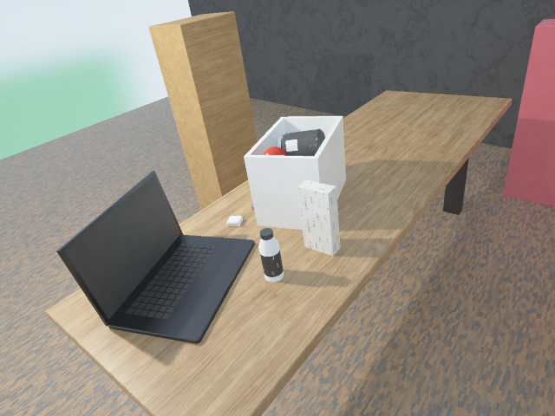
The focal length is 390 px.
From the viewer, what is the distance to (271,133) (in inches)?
45.39

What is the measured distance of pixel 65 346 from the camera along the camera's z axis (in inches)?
73.73

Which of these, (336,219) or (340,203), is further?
(340,203)

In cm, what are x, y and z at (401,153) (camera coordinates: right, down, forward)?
(45.0, -19.6, 139.8)

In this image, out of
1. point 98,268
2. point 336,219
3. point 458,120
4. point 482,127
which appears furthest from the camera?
point 458,120

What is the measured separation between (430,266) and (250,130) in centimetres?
129.0

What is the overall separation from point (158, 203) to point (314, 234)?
421mm

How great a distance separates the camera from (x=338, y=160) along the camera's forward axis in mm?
1166

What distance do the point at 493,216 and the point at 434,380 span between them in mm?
1220

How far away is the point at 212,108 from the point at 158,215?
1215 millimetres

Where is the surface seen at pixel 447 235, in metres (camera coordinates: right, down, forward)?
(0.959, 0.155, 2.190)

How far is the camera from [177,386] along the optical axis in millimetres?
711

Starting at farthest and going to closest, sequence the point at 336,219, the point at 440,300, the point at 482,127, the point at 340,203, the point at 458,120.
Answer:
the point at 440,300 > the point at 458,120 > the point at 482,127 > the point at 340,203 > the point at 336,219

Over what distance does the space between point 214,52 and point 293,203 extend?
132.3 centimetres

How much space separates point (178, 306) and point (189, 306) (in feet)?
0.089

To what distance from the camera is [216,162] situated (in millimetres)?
2223

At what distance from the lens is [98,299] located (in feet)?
2.730

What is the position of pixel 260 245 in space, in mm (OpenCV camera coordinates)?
(-38, 86, 877)

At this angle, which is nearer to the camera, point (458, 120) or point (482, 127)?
point (482, 127)

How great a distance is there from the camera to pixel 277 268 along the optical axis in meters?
0.899

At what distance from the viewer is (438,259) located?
2.031 metres

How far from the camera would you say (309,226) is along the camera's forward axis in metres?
0.964
